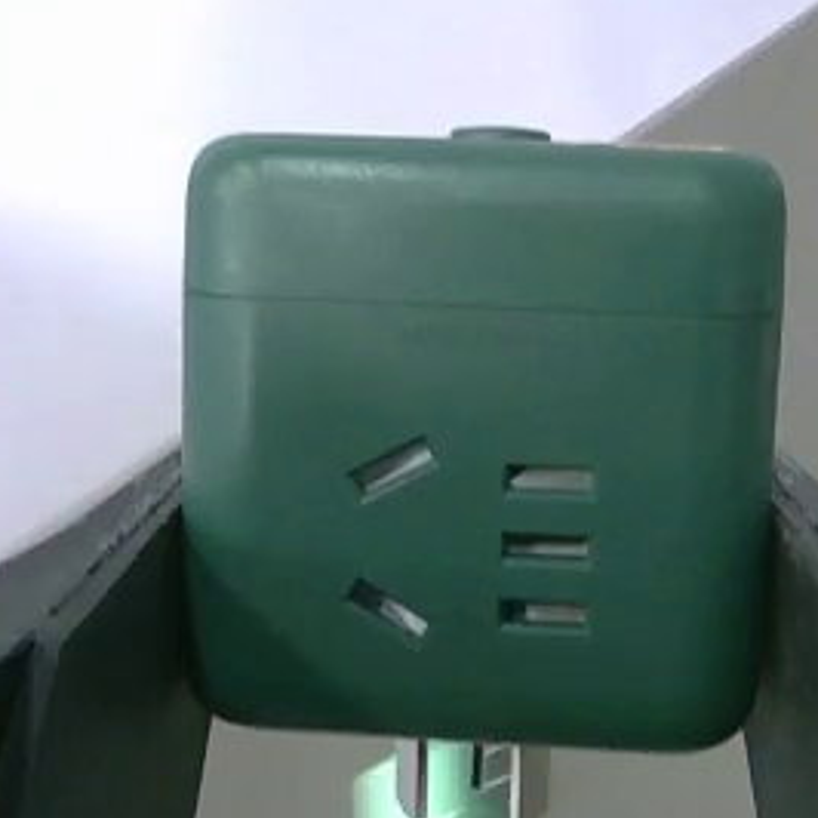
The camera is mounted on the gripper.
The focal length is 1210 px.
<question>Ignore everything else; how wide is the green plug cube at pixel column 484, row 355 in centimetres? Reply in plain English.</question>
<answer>Something like 5.4 cm.</answer>
